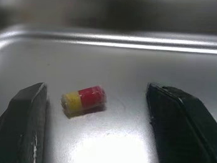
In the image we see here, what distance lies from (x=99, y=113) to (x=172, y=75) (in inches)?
1.51

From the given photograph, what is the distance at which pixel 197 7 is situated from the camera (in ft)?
0.382

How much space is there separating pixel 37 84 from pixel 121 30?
51 mm

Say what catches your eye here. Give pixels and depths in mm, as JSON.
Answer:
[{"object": "single red-yellow capsule", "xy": [83, 98], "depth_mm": 97}]

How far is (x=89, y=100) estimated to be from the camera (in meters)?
0.097

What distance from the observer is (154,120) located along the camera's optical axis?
0.333 feet

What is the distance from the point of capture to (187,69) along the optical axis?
11.8 cm

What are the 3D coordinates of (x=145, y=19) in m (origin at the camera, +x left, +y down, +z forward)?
(-0.018, -0.030, 0.121)

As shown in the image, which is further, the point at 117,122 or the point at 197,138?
the point at 117,122

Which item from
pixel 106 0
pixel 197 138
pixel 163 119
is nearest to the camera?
pixel 197 138

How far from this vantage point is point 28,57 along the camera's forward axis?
0.121 metres

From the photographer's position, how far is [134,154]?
97mm

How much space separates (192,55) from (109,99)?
47 millimetres

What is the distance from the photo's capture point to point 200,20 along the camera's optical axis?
122mm

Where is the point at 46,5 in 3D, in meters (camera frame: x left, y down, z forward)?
(0.031, -0.038, 0.119)

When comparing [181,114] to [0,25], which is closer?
[181,114]

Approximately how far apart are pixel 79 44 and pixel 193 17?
0.057m

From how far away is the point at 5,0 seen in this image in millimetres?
117
